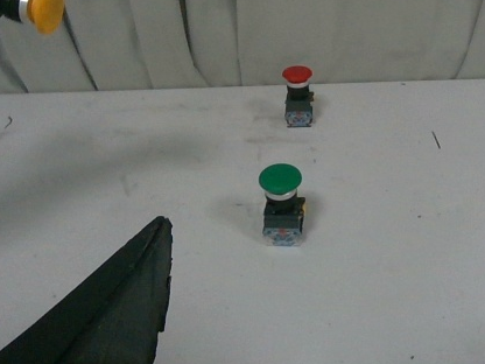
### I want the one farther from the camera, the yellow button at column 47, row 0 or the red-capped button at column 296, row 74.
the red-capped button

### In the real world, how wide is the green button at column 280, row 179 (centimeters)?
3.6 cm

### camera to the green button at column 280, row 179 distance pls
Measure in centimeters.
40.2 cm

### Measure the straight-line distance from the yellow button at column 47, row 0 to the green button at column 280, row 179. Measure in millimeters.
224 mm

